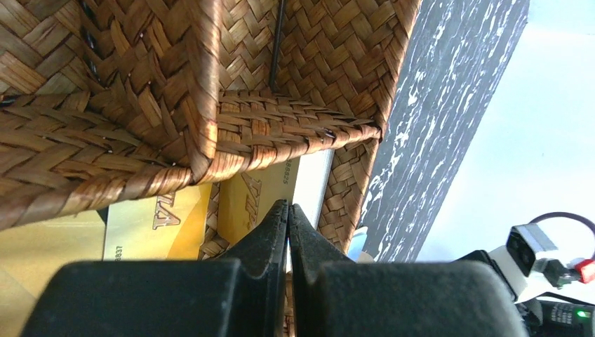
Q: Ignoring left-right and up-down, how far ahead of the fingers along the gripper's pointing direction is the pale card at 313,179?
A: 1.1cm.
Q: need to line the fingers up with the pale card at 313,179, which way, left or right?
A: Right.
